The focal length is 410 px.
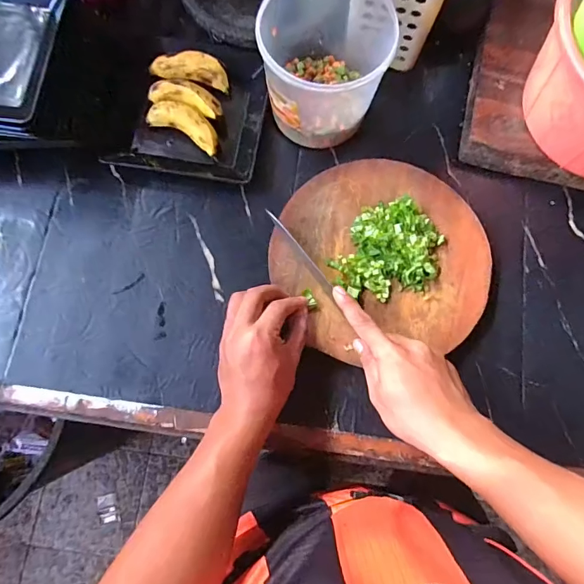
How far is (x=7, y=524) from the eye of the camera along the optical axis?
3.759ft

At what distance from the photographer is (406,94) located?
0.617m

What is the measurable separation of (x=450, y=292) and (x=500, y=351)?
0.092 metres

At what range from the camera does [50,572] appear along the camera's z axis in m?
1.175

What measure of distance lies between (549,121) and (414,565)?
1.565ft

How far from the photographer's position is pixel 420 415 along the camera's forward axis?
14.48 inches

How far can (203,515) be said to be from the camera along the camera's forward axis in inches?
13.62

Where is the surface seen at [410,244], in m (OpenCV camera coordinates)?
(0.141, -0.056, 0.492)

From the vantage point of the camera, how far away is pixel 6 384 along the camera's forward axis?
1.545ft

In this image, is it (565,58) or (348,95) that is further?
(348,95)

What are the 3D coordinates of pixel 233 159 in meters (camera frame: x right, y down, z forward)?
(-0.077, -0.173, 0.542)

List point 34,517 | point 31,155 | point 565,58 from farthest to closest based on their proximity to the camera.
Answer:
point 34,517, point 31,155, point 565,58

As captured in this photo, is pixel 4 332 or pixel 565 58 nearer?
pixel 565 58

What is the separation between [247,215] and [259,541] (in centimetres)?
37.0

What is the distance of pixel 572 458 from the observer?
0.464 metres

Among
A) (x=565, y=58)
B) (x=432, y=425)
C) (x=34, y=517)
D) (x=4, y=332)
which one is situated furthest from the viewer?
(x=34, y=517)

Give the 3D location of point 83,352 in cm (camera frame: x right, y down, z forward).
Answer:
(-24.0, 7.0, 47.6)

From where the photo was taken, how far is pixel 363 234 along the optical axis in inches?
19.62

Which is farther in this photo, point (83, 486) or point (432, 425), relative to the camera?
point (83, 486)

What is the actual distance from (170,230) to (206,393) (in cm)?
20.6

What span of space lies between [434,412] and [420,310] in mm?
151

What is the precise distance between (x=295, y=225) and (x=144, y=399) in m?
0.271

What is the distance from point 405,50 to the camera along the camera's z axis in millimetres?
543
